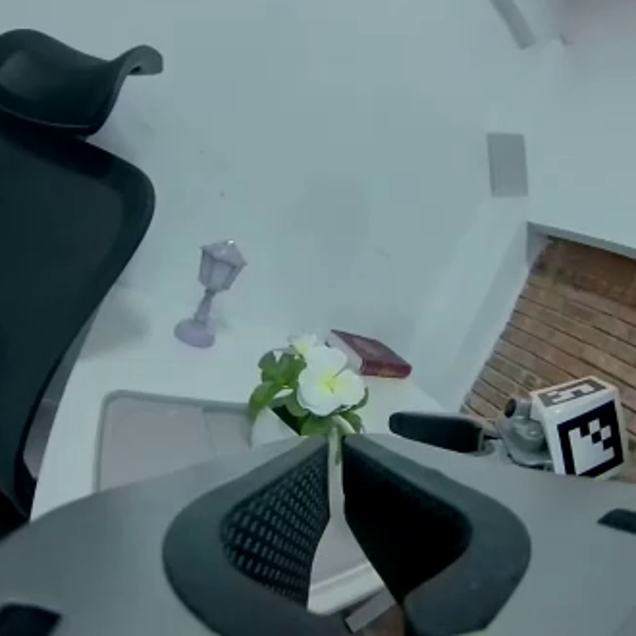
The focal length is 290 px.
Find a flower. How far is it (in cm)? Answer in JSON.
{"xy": [330, 388], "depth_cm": 24.6}
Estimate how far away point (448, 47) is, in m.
0.673
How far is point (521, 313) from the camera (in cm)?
96.8
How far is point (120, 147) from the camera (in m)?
0.441
